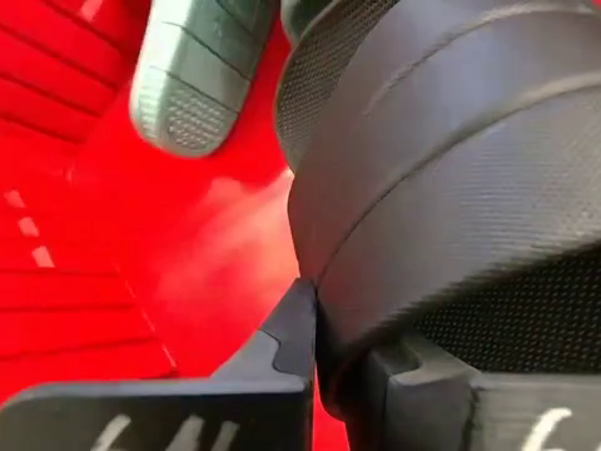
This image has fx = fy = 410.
Prompt: please estimate depth for the point at (108,130)
Response: about 34.9cm

Prompt: Measure how much further back the point at (39,363) is relative to the point at (450,227).
Response: about 14.8cm

Prompt: Find which of the black slide seen at (481,188) and the point at (125,20) lies farther from the camera.
Response: the point at (125,20)

